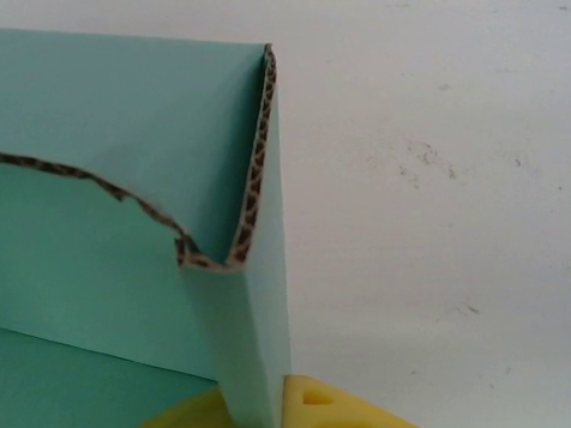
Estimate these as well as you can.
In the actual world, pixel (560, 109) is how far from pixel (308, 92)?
134 mm
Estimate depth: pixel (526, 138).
252 mm
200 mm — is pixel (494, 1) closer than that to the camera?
nope
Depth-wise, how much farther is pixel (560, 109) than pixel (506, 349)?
43 mm
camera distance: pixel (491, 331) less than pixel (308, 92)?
yep
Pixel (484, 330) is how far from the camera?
218 mm
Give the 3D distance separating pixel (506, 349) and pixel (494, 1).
198 mm
